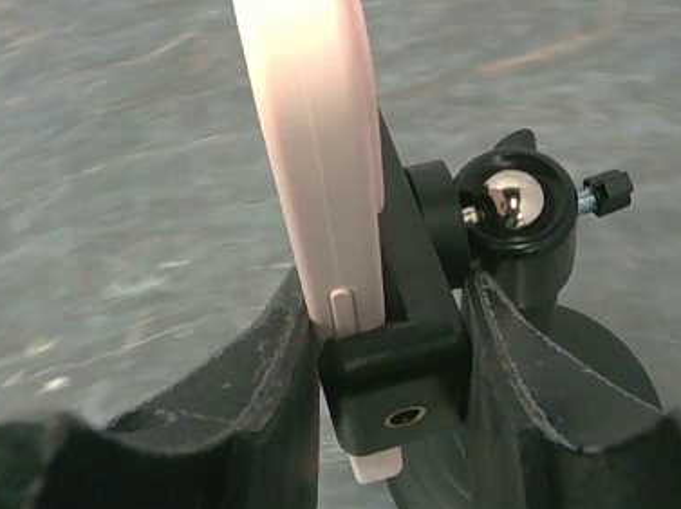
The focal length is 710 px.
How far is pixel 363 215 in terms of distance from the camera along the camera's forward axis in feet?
0.317

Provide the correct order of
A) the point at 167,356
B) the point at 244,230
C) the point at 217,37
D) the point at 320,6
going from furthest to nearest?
the point at 217,37, the point at 244,230, the point at 167,356, the point at 320,6

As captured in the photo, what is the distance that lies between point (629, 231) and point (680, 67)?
4.58 inches

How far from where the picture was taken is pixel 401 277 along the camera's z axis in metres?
0.124

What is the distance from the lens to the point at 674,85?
366 millimetres

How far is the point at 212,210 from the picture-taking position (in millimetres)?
388

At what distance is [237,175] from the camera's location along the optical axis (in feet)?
1.301

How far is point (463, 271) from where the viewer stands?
14.7 cm

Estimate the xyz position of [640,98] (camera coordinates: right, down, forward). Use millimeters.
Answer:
(164, -85, 366)

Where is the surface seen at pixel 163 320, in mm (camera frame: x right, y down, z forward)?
(-85, 31, 358)

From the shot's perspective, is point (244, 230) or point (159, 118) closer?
point (244, 230)

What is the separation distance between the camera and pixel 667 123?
0.354m

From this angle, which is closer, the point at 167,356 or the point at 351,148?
the point at 351,148

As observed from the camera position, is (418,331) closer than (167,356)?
Yes

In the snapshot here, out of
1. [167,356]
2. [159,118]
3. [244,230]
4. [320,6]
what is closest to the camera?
[320,6]

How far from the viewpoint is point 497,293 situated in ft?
0.423

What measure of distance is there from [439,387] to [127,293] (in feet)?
1.009

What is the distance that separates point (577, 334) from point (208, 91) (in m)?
0.271

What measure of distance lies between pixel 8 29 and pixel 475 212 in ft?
1.512

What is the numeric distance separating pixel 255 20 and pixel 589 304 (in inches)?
10.70

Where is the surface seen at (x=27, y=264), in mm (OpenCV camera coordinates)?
(-166, 4, 395)

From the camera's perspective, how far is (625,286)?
0.314 meters

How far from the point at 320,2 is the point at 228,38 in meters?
0.409
